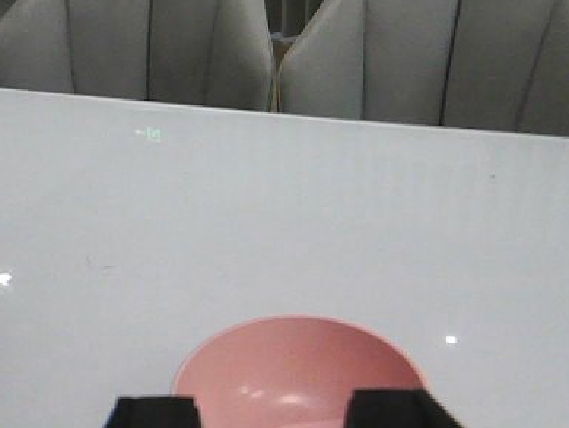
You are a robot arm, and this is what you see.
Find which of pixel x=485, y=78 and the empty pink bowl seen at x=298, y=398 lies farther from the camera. pixel x=485, y=78
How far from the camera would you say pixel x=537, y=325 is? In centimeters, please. 52.3 cm
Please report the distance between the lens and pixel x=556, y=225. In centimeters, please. 65.7 cm
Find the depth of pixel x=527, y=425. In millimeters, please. 431 mm
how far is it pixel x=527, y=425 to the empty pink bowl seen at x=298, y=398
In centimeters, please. 13.8 cm
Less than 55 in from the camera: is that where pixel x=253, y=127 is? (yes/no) yes
